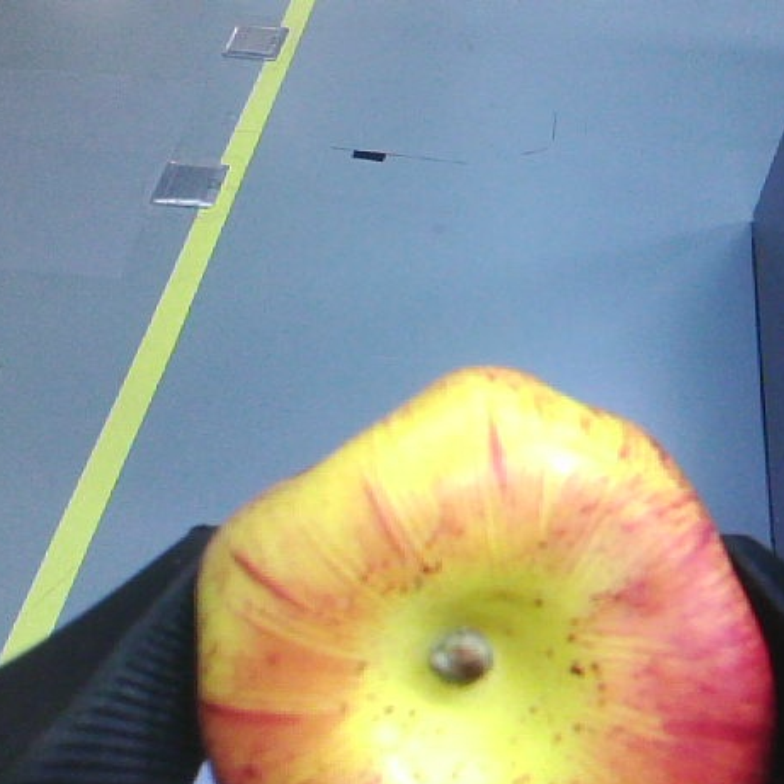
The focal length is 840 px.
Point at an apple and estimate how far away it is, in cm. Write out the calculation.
Position in the image: (485, 613)
Opposite edges: (198, 591), (742, 591)
Apparent size = 742 - 198 = 544 px
Actual size ≈ 6.2 cm
Distance = focal length * actual size / apparent size = 840 * 6.2 / 544 = 9.6 cm
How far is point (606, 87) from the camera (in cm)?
173.1
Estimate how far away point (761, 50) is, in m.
1.792
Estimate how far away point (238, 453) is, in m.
1.264
